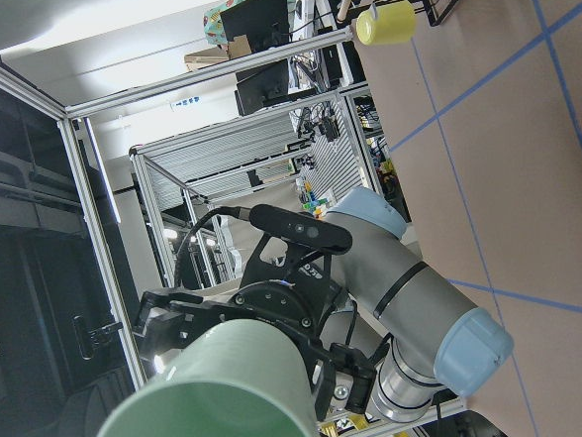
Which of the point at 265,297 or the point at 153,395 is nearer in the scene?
the point at 153,395

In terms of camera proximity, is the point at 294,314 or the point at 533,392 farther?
the point at 533,392

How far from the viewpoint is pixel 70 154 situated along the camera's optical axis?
1.411 m

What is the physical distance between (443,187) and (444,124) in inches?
6.78

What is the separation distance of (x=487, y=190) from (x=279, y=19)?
1.628 meters

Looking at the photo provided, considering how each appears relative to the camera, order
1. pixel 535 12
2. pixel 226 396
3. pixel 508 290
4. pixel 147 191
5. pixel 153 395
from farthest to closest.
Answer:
pixel 147 191
pixel 508 290
pixel 535 12
pixel 226 396
pixel 153 395

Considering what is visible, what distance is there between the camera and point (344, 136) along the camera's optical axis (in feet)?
6.893

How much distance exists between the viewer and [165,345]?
1.010 ft

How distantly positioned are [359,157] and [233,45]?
32.32 inches

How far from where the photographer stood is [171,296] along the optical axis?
0.333m

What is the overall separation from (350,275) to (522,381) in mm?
737

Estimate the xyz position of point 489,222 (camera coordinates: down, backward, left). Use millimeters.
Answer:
(8, -931, -401)

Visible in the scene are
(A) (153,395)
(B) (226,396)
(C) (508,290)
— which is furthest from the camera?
(C) (508,290)

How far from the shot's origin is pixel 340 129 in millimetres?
2143

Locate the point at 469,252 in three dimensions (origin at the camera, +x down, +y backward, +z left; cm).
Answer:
(7.8, -106.6, -41.4)

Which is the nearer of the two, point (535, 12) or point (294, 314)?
point (294, 314)

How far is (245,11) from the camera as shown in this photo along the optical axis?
2.111m

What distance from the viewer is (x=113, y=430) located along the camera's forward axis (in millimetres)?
166

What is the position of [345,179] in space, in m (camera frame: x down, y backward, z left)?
(-0.202, -2.392, -0.286)

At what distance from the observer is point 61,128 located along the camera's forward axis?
1.389 m

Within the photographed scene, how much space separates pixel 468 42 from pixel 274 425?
77.7 centimetres

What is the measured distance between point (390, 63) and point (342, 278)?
2.823 feet

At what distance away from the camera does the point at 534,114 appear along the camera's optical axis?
0.687 meters
